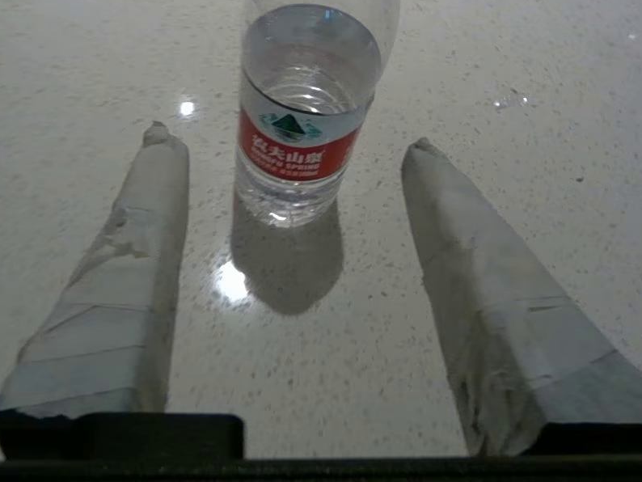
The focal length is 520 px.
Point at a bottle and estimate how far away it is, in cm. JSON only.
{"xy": [321, 15], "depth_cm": 19.3}
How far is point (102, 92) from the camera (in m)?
0.36
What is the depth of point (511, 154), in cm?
35.2
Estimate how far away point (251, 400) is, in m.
0.27
